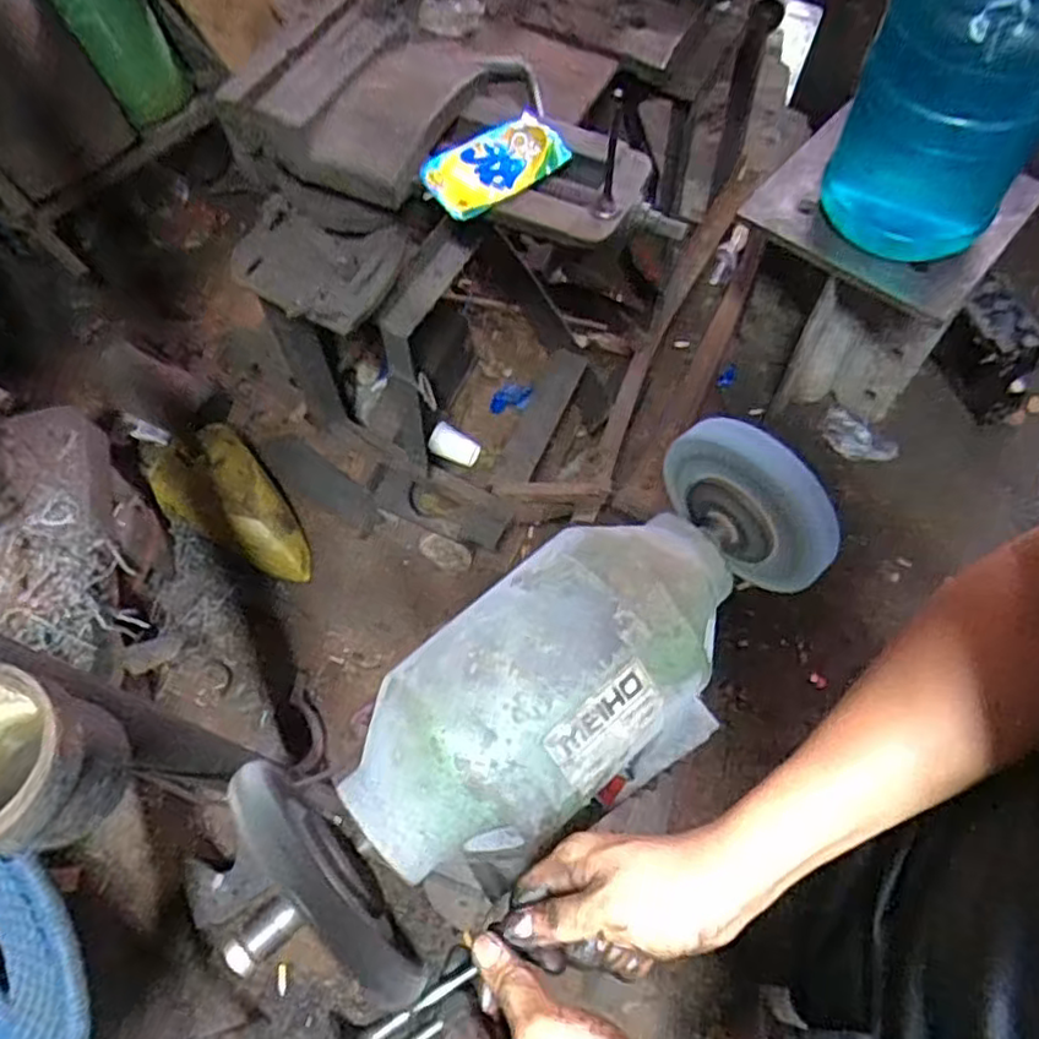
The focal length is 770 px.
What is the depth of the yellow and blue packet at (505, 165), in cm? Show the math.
Edge pixels: (430, 198), (556, 130)
Physical span ≈ 17.0 cm
Apparent span = √((556 - 430)² + (198 - 130)²) = 143 px
Depth = focal length · physical span / apparent span = 770 · 17.0 / 143 = 91.5 cm
